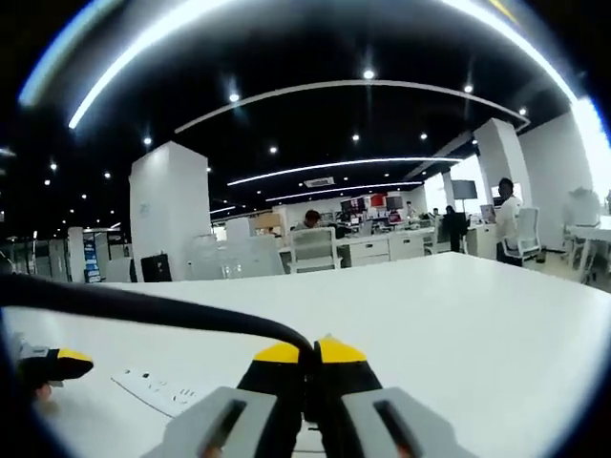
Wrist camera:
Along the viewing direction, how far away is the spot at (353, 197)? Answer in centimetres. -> 492.6 cm, roughly.
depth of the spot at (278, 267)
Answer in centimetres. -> 102.8 cm or so.
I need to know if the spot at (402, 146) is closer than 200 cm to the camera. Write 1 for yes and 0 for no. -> 0
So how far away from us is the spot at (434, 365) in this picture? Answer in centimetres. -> Estimated at 14.6 cm.
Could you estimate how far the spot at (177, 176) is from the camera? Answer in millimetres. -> Maybe 2334 mm.
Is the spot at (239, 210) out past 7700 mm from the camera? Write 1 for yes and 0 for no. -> 0
